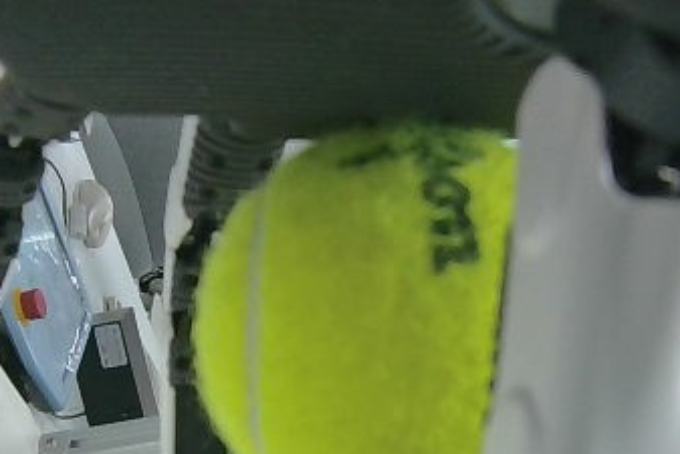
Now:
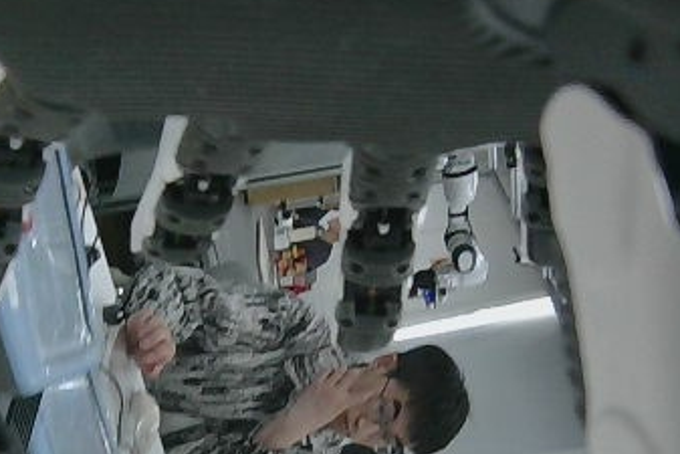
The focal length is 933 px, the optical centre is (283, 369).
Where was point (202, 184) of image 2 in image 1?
moved
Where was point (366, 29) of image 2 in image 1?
on the gripper
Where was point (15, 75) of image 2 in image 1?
on the gripper
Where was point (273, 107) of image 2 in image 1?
on the gripper
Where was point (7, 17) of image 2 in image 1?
on the gripper
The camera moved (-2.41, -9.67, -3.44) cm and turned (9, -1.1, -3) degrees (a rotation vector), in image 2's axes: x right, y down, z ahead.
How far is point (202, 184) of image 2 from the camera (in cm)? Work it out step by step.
Match in image 1: it moved, so can't triangulate
Depth: about 21.2 cm
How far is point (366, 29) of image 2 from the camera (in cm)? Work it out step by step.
Match in image 1: it moves with the camera, so can't triangulate
Depth: about 8.5 cm
